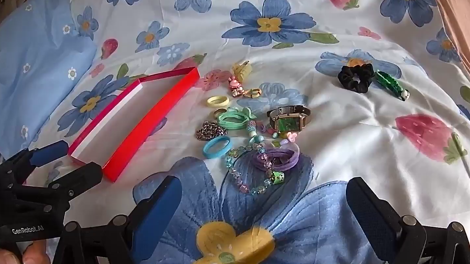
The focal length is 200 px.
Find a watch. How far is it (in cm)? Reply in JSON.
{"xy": [291, 117], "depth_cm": 24.9}
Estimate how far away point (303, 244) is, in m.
0.145
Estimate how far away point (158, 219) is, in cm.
7.7
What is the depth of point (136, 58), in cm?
56.0
